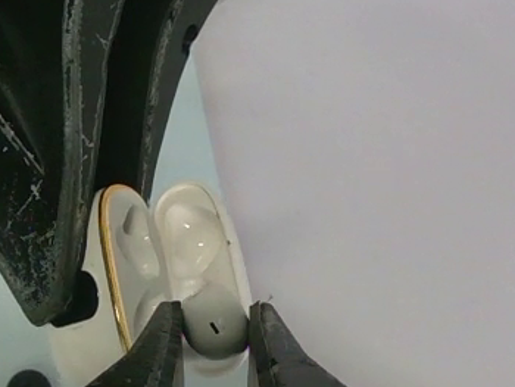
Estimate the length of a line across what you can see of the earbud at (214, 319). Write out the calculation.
Physical span ~ 1.8 cm
Edges: (211, 282), (219, 358)
Span in pixels = sqrt((219 - 211)**2 + (358 - 282)**2) = 76 px
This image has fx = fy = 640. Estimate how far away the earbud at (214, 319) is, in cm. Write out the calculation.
Distance = focal length * physical span / span in pixels = 640 * 1.8 / 76 = 15.2 cm
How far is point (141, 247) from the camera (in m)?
0.164
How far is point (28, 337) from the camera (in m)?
0.540
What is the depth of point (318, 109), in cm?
76.8
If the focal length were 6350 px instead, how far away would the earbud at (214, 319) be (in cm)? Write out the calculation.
Distance = focal length * physical span / span in pixels = 6350 * 1.8 / 76 = 150.4 cm
